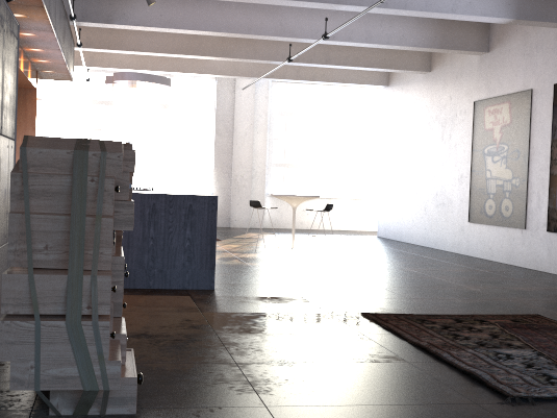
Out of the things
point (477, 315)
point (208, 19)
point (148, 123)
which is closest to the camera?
point (477, 315)

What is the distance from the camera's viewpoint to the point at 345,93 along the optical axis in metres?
24.0

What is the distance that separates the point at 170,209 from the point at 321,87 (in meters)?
15.0

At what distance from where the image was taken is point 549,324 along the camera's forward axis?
7.63m

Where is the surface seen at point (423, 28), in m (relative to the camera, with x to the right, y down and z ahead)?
(2.40, -2.98, 15.22)

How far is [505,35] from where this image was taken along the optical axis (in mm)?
14806

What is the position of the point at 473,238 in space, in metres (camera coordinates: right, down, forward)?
(3.37, 0.50, 15.83)

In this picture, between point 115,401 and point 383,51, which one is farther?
point 383,51

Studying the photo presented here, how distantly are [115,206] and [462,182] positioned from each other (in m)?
12.4

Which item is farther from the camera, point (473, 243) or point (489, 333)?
point (473, 243)

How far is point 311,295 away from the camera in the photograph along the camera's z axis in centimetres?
925

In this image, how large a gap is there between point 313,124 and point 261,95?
1.60 m

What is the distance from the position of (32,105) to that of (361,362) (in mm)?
10008

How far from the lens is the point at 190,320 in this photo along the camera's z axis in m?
7.28

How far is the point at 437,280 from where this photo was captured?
36.9 ft

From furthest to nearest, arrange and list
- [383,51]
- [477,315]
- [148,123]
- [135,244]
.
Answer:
[148,123] → [383,51] → [135,244] → [477,315]

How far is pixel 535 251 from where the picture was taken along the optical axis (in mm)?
13461

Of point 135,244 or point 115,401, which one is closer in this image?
point 115,401

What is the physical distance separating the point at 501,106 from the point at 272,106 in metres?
9.66

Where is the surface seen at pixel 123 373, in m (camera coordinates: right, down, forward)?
(-0.73, 0.78, 4.40)

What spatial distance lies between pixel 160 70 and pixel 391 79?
517cm

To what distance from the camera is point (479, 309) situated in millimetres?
8626

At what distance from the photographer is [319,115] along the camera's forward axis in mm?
23916
